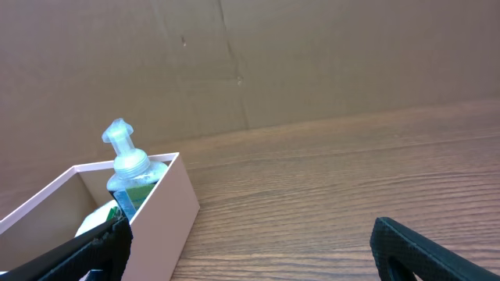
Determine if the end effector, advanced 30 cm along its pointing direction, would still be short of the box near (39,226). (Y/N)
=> N
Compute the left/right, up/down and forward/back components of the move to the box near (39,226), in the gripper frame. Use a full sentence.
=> The hand-frame displacement from the fingertips to the box near (39,226) is 28.2 cm to the left, 17.7 cm down and 18.5 cm forward.
